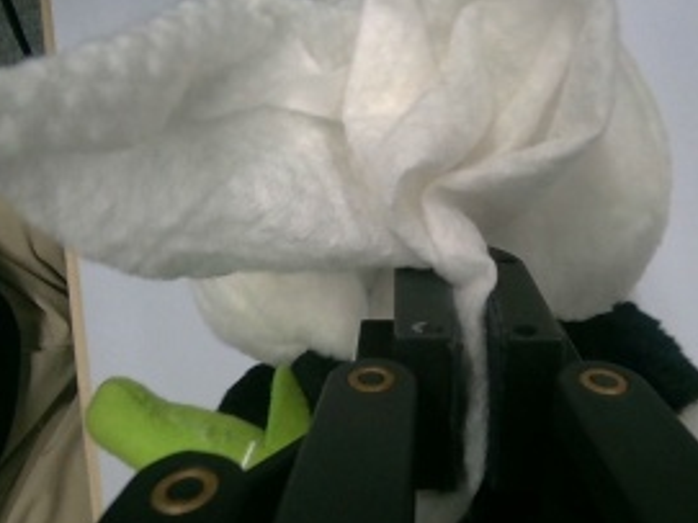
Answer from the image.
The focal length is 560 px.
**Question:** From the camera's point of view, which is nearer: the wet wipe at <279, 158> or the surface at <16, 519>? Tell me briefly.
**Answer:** The wet wipe at <279, 158> is closer.

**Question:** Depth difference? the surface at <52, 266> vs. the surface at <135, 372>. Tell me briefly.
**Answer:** It's 13.0 centimetres farther away.

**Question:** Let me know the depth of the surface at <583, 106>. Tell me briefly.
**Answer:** Somewhere near 8.9 centimetres.

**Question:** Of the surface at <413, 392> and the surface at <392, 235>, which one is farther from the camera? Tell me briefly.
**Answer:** The surface at <392, 235>, by depth.

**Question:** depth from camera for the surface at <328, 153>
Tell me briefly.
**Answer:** Maybe 10.1 centimetres.

